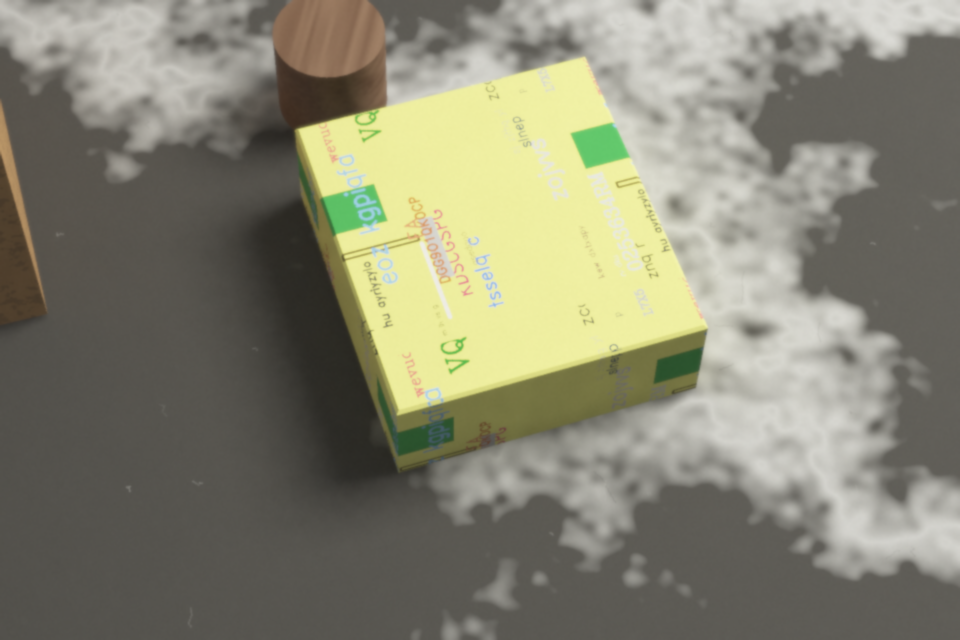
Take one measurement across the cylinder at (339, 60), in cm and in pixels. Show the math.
True span: about 2.8 cm
Edge pixels: (275, 66), (385, 57)
Span in pixels = sqrt((385 - 275)^2 + (66 - 57)^2) = 110 px
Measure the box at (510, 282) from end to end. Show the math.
True span: about 8.8 cm
Edge pixels: (455, 90), (552, 428)
Span in pixels = sqrt((552 - 455)^2 + (428 - 90)^2) = 352 px
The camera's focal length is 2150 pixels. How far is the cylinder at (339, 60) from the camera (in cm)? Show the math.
Distance = focal length * true span / span in pixels = 2150 * 2.8 / 110 = 54.7 cm
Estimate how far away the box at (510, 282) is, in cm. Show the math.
Distance = focal length * true span / span in pixels = 2150 * 8.8 / 352 = 53.8 cm
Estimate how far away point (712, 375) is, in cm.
52.4
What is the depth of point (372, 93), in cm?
55.0
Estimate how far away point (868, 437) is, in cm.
51.5
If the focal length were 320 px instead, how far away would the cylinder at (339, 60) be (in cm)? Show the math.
Distance = focal length * true span / span in pixels = 320 * 2.8 / 110 = 8.1 cm
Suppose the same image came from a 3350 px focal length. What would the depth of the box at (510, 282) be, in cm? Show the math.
Distance = focal length * true span / span in pixels = 3350 * 8.8 / 352 = 83.8 cm
